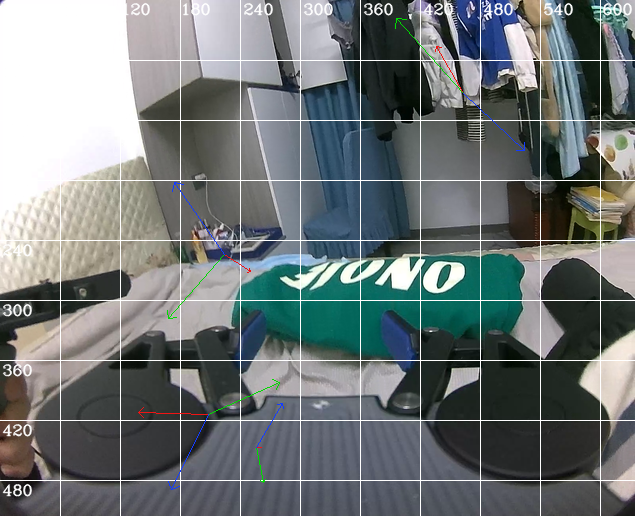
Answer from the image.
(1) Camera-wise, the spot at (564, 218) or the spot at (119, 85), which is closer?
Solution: the spot at (119, 85)
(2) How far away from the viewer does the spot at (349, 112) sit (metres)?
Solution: around 1.93 m
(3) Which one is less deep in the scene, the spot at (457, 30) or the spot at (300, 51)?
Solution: the spot at (457, 30)
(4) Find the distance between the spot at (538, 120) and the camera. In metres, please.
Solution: around 1.02 m
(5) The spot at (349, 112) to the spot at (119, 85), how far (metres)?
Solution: around 1.50 m
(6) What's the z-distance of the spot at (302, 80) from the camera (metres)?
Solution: around 1.88 m
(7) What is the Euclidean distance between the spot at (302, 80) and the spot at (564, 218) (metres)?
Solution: around 1.97 m
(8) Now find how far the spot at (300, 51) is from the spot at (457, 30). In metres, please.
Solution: around 1.14 m
